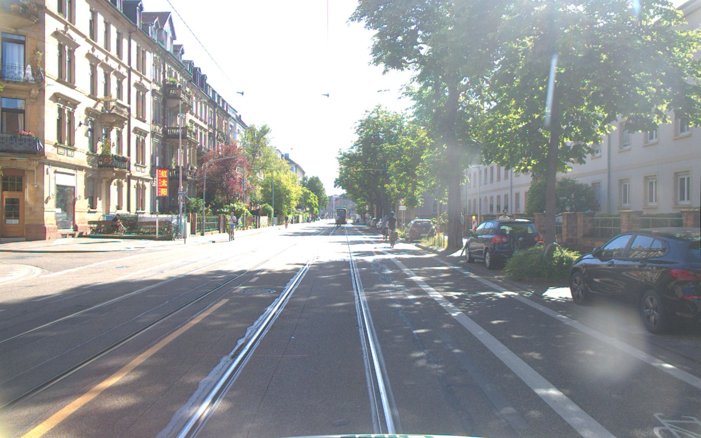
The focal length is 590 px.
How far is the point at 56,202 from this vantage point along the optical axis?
3396 cm

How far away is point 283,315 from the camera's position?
356 inches

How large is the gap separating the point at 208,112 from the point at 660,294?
6934cm

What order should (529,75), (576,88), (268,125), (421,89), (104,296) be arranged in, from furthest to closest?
(268,125)
(421,89)
(529,75)
(576,88)
(104,296)

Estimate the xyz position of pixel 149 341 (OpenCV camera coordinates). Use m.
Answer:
(-2.50, 1.45, 7.11)

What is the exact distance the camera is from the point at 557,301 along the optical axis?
11.5 meters

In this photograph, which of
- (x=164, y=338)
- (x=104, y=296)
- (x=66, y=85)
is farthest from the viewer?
(x=66, y=85)

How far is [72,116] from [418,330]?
3460 centimetres

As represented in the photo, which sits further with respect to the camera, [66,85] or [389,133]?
[389,133]

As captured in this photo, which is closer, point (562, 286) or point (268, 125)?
point (562, 286)

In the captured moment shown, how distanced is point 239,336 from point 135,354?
1.38 meters

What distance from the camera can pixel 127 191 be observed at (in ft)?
150

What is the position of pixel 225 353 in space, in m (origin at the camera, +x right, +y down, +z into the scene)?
(-1.44, 1.46, 6.53)

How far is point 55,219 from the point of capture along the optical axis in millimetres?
33998

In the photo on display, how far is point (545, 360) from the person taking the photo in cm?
646

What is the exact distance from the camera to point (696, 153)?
25582mm

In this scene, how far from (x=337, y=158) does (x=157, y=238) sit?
3537 cm

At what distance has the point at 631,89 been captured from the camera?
46.7 ft

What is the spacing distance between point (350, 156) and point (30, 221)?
4126cm

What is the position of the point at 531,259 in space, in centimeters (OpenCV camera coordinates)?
(448, 106, 1506)

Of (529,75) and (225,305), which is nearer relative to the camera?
(225,305)

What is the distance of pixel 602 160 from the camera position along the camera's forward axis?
3496 cm

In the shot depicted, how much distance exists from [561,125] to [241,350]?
13133 mm
